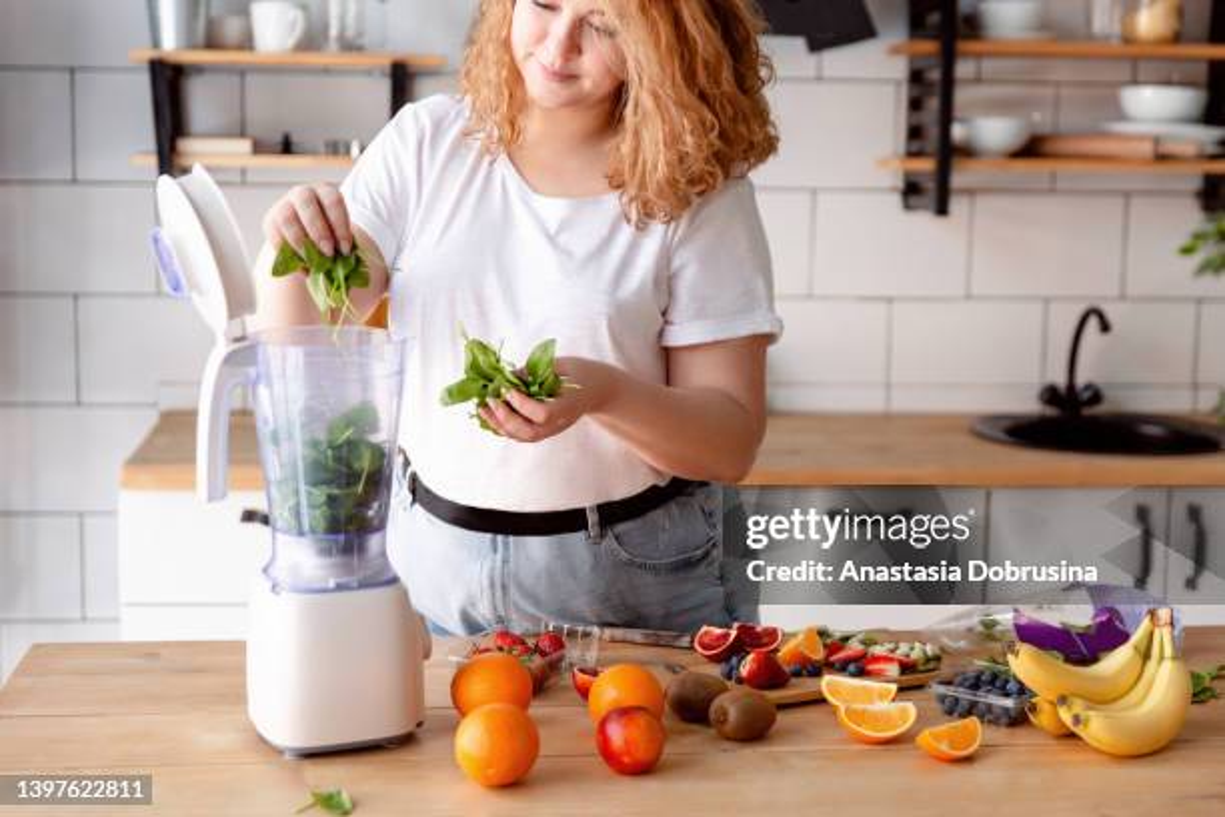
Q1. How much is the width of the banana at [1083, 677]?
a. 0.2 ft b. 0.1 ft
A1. b. 0.1 ft

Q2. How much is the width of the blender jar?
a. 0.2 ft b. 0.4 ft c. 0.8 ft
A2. b. 0.4 ft

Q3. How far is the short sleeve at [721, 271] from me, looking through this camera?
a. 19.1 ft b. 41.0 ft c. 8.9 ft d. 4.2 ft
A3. c. 8.9 ft

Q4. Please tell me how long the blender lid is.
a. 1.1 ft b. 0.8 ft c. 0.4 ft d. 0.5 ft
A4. d. 0.5 ft

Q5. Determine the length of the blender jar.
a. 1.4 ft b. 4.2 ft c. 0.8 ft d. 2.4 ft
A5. c. 0.8 ft

